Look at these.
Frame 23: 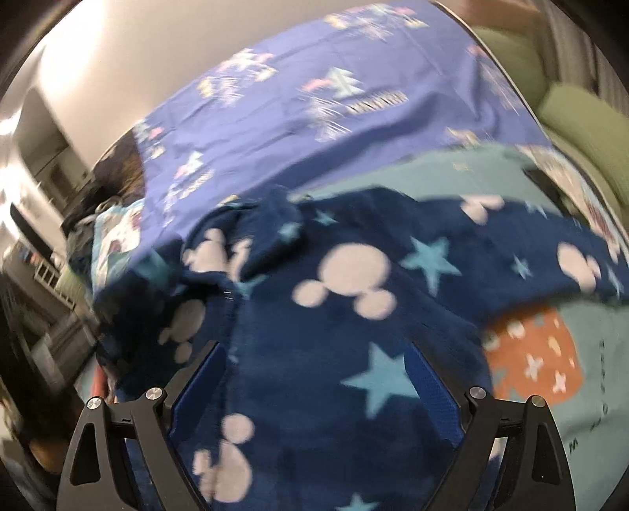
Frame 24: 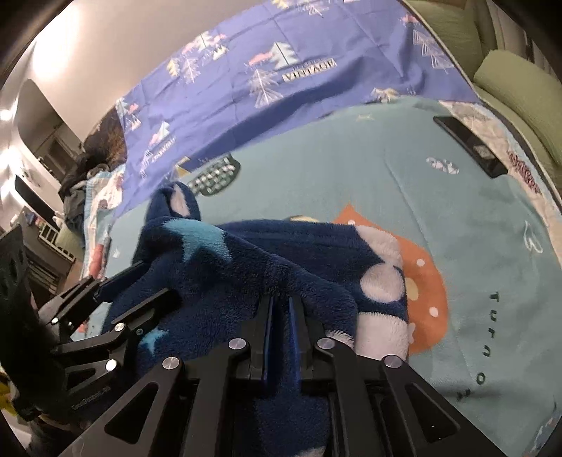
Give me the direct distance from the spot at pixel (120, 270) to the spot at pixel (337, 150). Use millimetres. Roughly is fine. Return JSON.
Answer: {"value_mm": 413}
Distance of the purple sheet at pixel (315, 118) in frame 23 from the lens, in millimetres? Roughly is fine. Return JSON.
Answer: {"value_mm": 542}
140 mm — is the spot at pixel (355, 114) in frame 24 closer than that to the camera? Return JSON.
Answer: {"value": false}
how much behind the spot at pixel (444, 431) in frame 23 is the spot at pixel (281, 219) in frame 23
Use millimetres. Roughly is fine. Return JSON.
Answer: {"value_mm": 203}
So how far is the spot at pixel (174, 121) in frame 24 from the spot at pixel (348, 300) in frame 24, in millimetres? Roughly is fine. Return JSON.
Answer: {"value_mm": 945}
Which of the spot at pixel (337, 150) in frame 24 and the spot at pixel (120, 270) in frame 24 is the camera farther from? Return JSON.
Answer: {"value": "spot at pixel (120, 270) in frame 24"}
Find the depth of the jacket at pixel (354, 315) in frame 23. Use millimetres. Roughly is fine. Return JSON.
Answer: {"value_mm": 190}
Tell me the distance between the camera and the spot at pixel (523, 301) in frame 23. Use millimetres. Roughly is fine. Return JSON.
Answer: {"value_mm": 140}
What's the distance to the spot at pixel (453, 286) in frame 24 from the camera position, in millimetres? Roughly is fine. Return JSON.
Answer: {"value_mm": 123}
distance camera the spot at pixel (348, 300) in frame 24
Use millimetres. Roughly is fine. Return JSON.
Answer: {"value_mm": 107}
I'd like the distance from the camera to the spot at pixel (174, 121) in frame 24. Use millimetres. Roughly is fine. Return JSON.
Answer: {"value_mm": 705}
